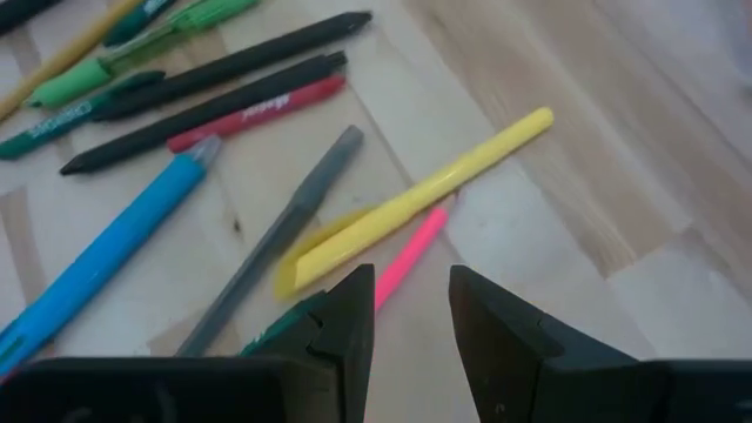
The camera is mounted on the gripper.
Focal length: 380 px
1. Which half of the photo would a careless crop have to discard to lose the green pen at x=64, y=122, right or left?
Left.
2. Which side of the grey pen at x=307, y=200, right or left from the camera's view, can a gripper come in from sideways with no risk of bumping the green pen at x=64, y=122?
Right.
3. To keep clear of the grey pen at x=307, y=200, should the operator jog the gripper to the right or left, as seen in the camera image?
Right.
